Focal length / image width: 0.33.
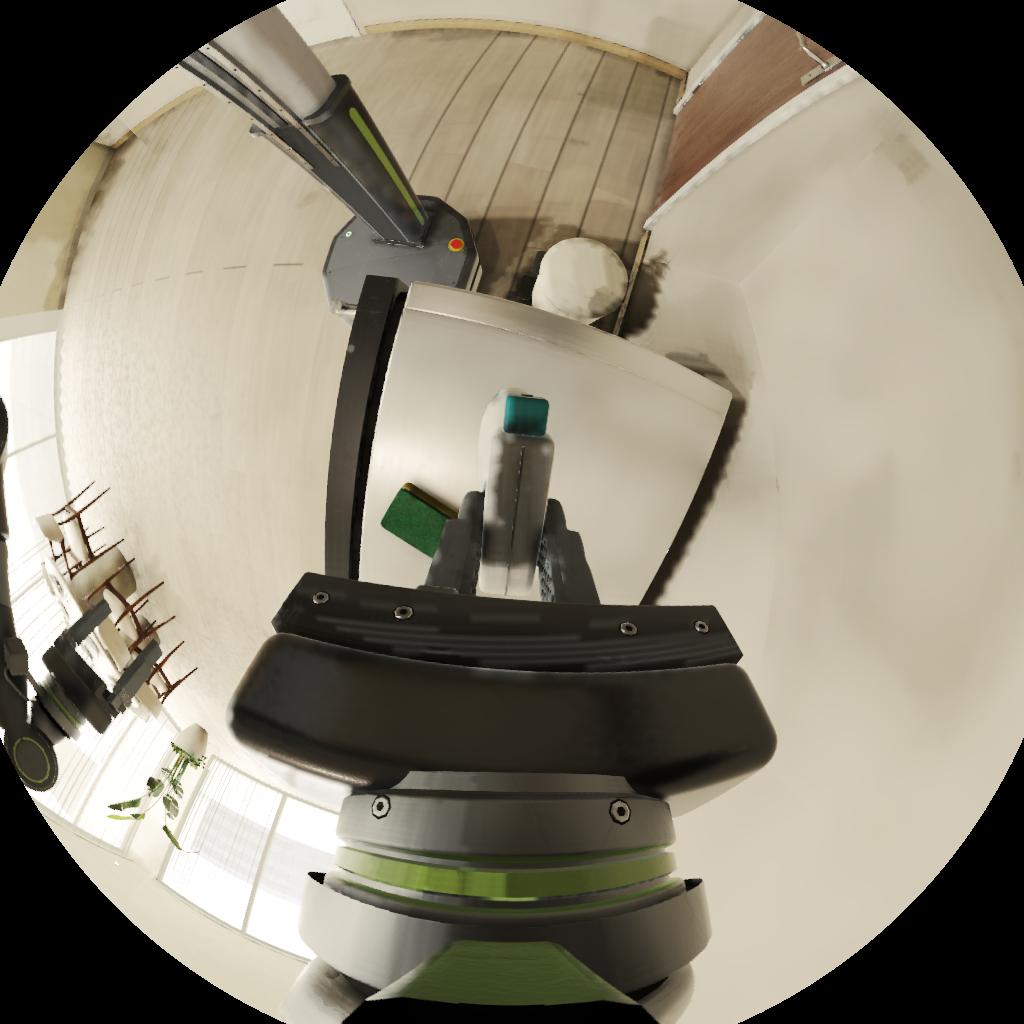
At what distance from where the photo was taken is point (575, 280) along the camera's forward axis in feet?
2.392

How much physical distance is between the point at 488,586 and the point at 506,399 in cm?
7.9

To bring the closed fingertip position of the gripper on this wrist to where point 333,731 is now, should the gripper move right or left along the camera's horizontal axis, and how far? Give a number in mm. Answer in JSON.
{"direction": "left", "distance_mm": 28}

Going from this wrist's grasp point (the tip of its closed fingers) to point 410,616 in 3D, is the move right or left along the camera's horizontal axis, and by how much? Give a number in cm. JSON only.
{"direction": "left", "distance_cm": 2.2}

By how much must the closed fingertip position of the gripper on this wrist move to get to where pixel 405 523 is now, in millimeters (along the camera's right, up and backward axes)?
(-137, -15, -256)

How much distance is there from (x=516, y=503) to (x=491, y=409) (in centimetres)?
15.7

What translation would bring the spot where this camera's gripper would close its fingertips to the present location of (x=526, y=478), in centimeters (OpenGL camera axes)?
(0.6, 1.3, 4.1)

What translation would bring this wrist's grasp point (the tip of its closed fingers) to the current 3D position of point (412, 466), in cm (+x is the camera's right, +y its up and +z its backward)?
(-12.9, 6.0, -26.0)

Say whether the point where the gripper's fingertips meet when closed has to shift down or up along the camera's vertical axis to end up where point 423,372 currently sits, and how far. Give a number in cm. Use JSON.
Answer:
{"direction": "up", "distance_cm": 17.0}

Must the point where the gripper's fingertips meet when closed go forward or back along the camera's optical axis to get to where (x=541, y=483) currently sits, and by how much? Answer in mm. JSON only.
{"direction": "back", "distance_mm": 40}

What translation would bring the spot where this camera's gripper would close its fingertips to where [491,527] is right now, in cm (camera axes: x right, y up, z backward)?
(-0.8, -0.6, 3.2)

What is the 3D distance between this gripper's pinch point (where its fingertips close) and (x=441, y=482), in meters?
0.287

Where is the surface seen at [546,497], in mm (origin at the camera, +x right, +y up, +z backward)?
(13, 5, -127)

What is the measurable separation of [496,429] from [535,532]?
43mm

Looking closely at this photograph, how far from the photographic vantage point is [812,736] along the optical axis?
175 millimetres

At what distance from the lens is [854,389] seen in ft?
0.691

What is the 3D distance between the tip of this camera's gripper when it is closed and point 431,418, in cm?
28.1

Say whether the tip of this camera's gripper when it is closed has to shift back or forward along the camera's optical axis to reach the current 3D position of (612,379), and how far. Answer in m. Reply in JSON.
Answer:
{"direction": "forward", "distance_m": 0.219}

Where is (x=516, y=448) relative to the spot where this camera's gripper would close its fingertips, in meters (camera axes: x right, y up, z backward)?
(0.002, 0.023, 0.046)

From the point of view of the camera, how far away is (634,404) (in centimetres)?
39.5
